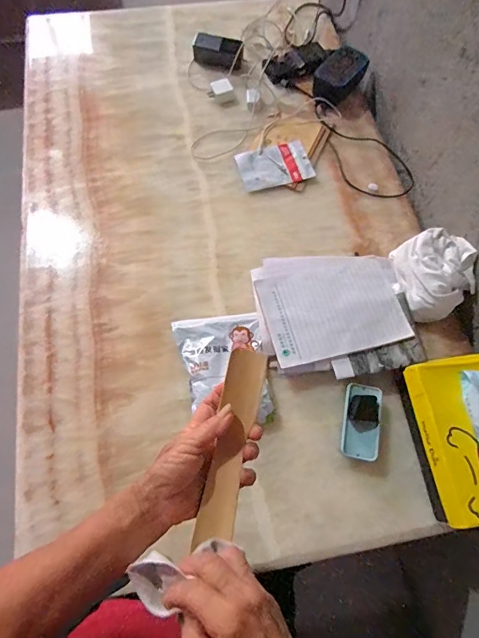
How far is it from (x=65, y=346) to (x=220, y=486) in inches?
20.25

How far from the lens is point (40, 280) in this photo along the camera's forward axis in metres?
0.84

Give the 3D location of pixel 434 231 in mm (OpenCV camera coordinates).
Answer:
(385, -174, 810)

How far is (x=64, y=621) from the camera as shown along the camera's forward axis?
316mm

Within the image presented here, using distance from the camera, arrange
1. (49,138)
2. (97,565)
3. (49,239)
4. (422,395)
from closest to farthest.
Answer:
1. (97,565)
2. (422,395)
3. (49,239)
4. (49,138)

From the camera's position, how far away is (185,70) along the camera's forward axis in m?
1.09

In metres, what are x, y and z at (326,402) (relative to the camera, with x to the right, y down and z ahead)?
(0.160, 0.154, 0.753)

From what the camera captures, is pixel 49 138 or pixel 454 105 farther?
pixel 49 138

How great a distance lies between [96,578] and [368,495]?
495 millimetres

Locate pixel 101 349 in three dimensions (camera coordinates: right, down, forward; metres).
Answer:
(-0.265, 0.059, 0.785)

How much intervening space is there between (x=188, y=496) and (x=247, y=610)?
109 millimetres

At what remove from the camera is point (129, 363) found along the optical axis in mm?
780

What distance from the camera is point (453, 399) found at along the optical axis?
2.183 feet

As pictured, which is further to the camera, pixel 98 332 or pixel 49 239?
pixel 49 239

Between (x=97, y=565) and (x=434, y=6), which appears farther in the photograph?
(x=434, y=6)

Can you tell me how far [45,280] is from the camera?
840 millimetres

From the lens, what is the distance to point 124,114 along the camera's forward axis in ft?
3.32

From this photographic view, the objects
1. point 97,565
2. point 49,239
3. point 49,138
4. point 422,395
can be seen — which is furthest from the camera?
point 49,138

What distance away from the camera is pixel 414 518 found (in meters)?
0.68

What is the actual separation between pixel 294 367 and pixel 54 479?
459mm

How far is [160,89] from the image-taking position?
1.07 meters

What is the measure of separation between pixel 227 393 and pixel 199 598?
0.17 meters

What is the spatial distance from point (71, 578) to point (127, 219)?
28.64 inches
